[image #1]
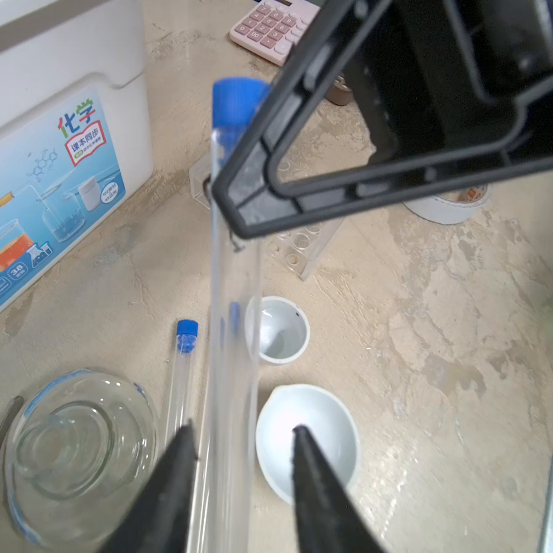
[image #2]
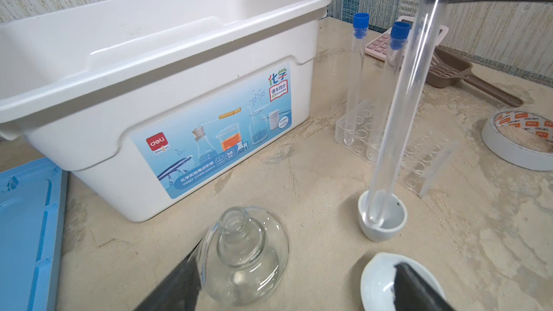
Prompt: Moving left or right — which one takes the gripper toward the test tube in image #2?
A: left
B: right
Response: B

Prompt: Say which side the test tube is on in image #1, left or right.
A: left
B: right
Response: A

